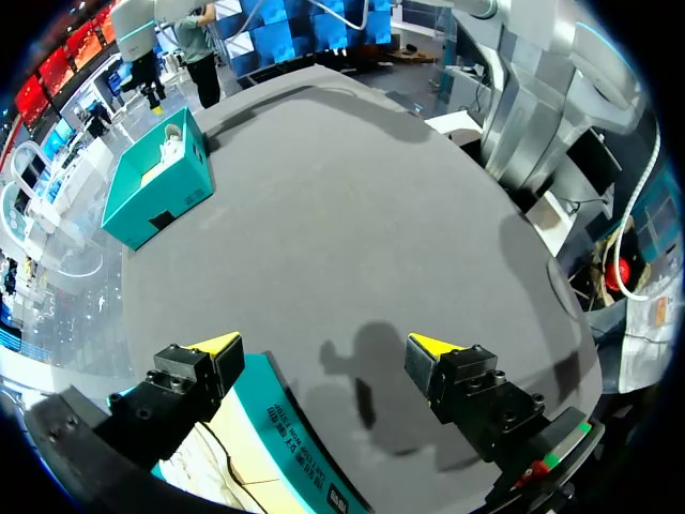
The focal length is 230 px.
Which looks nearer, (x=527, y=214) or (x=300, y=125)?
(x=300, y=125)

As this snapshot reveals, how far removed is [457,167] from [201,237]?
0.613 meters

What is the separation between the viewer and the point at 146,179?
572mm

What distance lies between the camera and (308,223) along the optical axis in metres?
0.425

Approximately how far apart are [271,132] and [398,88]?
7.918ft

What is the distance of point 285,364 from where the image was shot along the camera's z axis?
1.063 ft

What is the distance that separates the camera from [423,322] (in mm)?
331

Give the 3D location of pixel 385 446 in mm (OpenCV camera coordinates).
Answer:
(80, 297, 252)

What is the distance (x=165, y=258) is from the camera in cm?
43.0

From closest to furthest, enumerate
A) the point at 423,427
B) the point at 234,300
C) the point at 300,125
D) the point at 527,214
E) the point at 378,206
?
the point at 423,427, the point at 234,300, the point at 378,206, the point at 300,125, the point at 527,214

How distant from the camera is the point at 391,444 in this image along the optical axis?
0.826 feet

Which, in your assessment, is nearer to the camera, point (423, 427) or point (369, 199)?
point (423, 427)

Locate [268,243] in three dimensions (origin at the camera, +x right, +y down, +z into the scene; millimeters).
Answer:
(-125, -22, 416)

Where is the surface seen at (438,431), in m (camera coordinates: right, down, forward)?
(0.166, 0.281, 0.251)

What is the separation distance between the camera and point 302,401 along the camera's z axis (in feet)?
0.975

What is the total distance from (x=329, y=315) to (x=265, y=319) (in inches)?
4.21

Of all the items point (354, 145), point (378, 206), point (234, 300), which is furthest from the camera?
point (354, 145)

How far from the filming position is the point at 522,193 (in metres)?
0.652

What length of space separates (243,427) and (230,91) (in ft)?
12.510

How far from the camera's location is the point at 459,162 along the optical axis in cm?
46.2

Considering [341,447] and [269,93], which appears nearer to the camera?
[341,447]

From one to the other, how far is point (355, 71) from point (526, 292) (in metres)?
3.365

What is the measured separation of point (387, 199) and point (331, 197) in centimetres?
11.4
